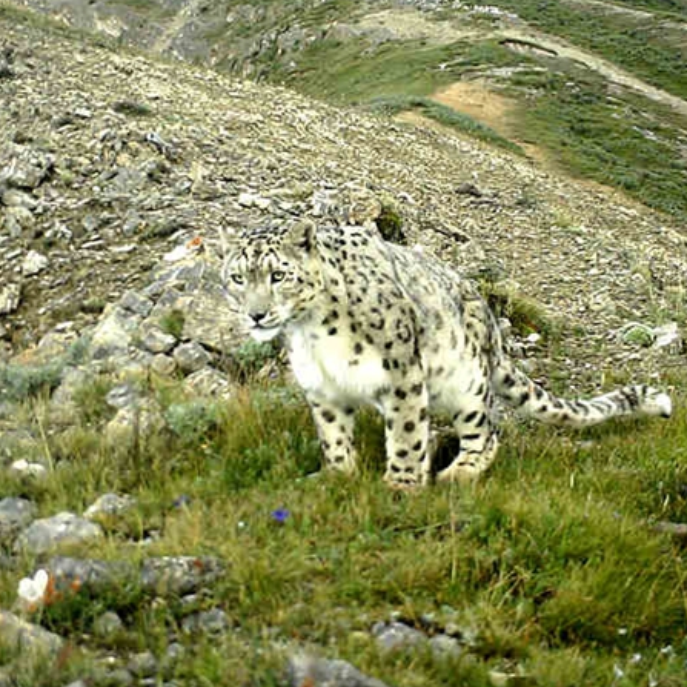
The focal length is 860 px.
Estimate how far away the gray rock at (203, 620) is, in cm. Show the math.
Edge pixels: (181, 625), (230, 618)
Physical span ≈ 25.9 cm
Span in pixels = √((230 − 181)² + (625 − 618)²) = 49 px
Depth = focal length × physical span ÷ span in pixels = 860 × 25.9 ÷ 49 = 454.6 cm
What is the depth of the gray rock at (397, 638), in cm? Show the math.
Edge pixels: (374, 638), (425, 634)
Physical span ≈ 27.0 cm
Span in pixels = √((425 − 374)² + (638 − 634)²) = 51 px
Depth = focal length × physical span ÷ span in pixels = 860 × 27.0 ÷ 51 = 455.3 cm
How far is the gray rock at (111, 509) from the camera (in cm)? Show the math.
Edge pixels: (83, 516), (132, 497)
Physical span ≈ 35.9 cm
Span in pixels = √((132 − 83)² + (516 − 497)²) = 53 px
Depth = focal length × physical span ÷ span in pixels = 860 × 35.9 ÷ 53 = 582.5 cm
